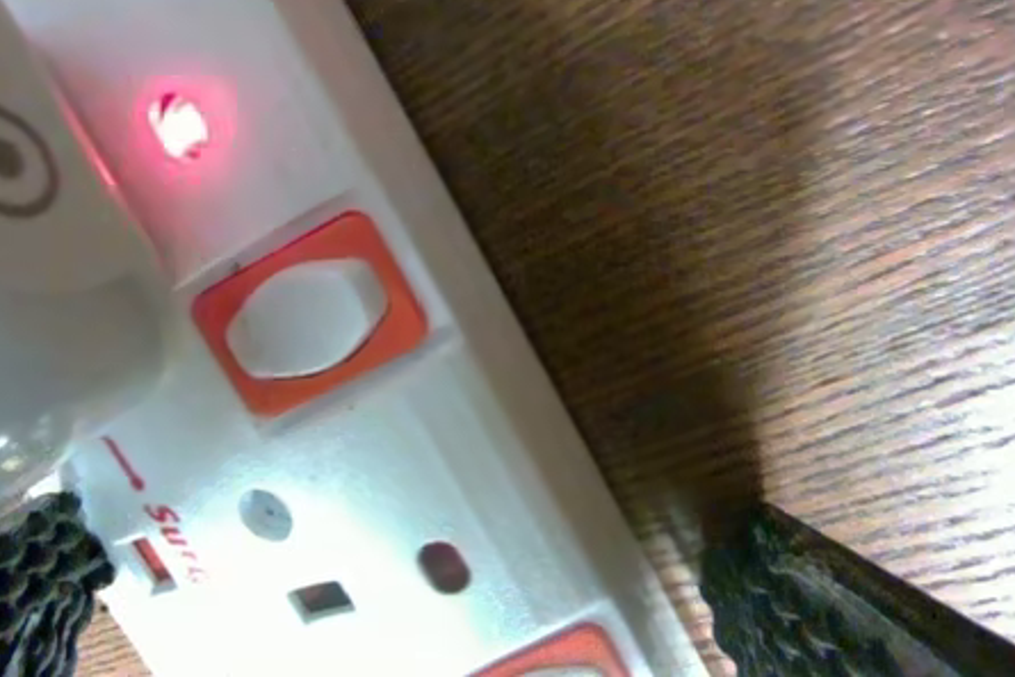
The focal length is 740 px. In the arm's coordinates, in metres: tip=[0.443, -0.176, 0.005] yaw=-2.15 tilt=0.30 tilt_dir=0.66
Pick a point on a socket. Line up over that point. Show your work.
Socket: pixel (377, 452)
Going straight down, the gripper lands at: (411, 536)
Offset right in the picture ≈ -0.001 m
Offset up in the picture ≈ 0.020 m
Picture right, in the arm's axes = (cos(yaw), sin(yaw)) = (cos(-2.15), sin(-2.15)) = (-0.547, -0.837)
Picture up, in the arm's axes = (-sin(yaw), cos(yaw)) = (0.837, -0.547)
Move = offset right × picture right + offset up × picture up = -0.001 × (-0.547, -0.837) + 0.020 × (0.837, -0.547) = (0.017, -0.010) m
New position = tip + move = (0.443, -0.176) + (0.017, -0.010) = (0.460, -0.186) m
Distance to move = √(0.017² + (-0.010)²) = 0.01972 m
Lined up before moving (within 0.02 m)? 0.01972 < 0.02, so yes
